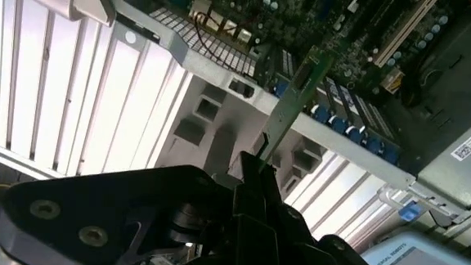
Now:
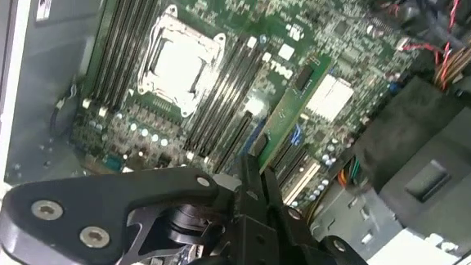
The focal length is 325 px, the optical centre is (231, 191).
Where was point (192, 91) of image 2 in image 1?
out of view
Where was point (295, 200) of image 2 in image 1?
[398, 51]
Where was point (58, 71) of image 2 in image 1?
out of view
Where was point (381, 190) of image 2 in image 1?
out of view
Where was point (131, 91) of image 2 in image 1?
out of view
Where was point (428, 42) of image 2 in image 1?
out of view
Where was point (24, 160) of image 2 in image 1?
out of view
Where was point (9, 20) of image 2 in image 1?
out of view
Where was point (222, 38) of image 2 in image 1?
out of view
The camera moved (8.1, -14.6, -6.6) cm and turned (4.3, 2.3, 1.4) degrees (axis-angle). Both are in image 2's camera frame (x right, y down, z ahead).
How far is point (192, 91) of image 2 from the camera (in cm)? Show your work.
Same point in image 1: out of view, so can't triangulate
Depth ≈ 37.0 cm
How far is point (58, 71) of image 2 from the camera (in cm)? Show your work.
Same point in image 1: out of view, so can't triangulate
Depth ≈ 31.4 cm
